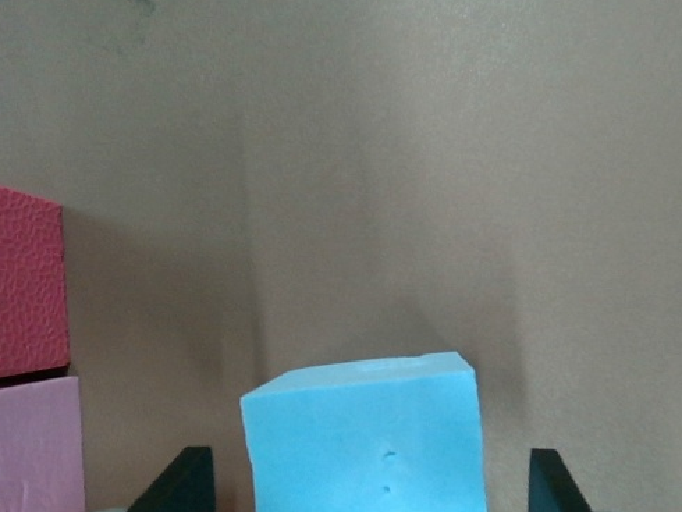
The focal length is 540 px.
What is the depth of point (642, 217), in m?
0.197
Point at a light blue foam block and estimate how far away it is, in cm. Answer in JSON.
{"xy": [365, 450], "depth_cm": 13.8}
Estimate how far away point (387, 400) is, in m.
0.138
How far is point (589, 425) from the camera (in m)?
0.193
